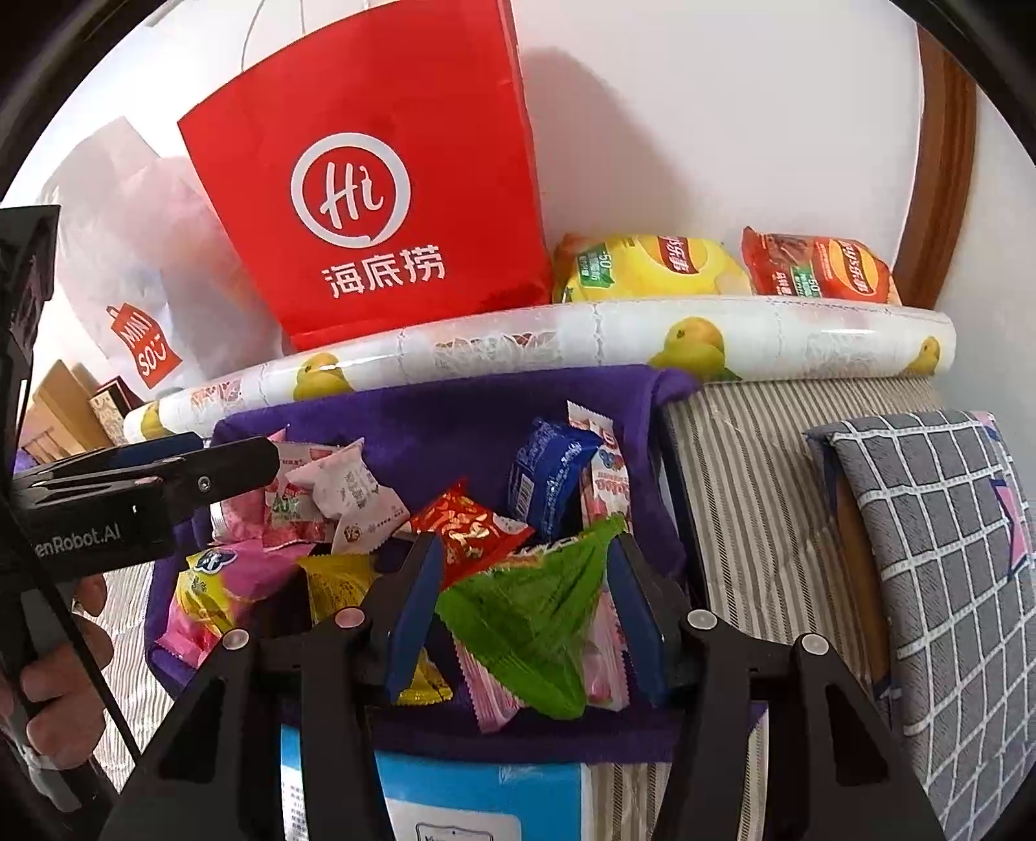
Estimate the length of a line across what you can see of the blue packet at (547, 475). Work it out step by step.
Physical span ≈ 5.3 cm
Endpoints: (526, 522), (570, 426)
Span in the image = √((570 - 526)² + (522 - 426)²) = 106 px
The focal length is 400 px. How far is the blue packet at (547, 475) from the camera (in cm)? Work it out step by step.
Depth = focal length × physical span / span in the image = 400 × 5.3 / 106 = 20.0 cm
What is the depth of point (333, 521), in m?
0.213
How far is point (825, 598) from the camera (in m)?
0.163
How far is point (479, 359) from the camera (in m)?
0.238
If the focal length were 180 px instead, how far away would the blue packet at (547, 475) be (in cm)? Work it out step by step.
Depth = focal length × physical span / span in the image = 180 × 5.3 / 106 = 9.0 cm
